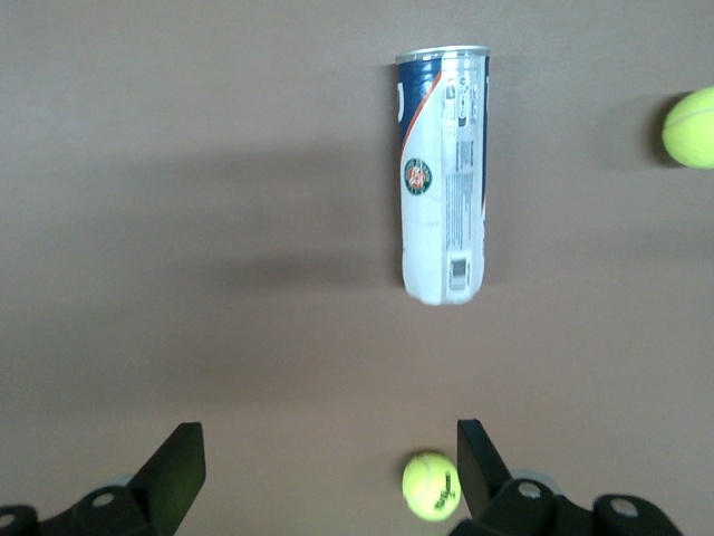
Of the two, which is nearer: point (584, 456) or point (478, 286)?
point (478, 286)

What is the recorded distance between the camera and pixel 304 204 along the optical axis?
1.387 ft

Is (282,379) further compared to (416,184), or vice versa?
(282,379)

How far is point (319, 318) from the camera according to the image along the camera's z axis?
18.31 inches

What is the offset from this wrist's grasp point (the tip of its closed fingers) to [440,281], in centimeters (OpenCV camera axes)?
(8.0, -4.9, 20.7)

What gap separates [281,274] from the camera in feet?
1.472

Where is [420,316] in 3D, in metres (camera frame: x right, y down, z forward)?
(0.064, 0.050, 0.461)

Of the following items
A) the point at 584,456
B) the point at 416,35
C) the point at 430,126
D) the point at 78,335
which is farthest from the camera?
the point at 584,456

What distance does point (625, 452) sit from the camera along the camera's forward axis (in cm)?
51.4

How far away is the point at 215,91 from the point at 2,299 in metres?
0.336

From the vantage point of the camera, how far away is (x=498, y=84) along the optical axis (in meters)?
0.380

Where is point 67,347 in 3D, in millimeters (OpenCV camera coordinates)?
(-334, 89, 488)

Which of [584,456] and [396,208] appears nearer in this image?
[396,208]

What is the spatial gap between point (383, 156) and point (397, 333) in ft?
0.612

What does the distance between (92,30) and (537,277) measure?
0.474 metres

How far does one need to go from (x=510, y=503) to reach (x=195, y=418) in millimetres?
493

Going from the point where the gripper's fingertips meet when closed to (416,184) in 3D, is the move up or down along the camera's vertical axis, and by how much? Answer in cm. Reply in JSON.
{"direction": "up", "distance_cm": 12.9}

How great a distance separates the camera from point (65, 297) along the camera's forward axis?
0.466 meters

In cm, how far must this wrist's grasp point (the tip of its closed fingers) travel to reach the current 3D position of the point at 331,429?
37.7

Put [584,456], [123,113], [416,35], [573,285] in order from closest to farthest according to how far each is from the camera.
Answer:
[416,35] → [123,113] → [573,285] → [584,456]

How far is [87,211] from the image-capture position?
1.417 ft

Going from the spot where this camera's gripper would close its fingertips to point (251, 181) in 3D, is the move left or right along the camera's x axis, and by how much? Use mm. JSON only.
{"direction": "left", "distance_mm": 94}

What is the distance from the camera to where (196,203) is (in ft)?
1.396

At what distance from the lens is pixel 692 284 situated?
1.435ft

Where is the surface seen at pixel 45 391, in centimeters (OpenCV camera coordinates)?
(-37.5, 14.5, 51.0)

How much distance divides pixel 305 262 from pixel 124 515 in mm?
352

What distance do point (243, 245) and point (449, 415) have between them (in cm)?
30.3
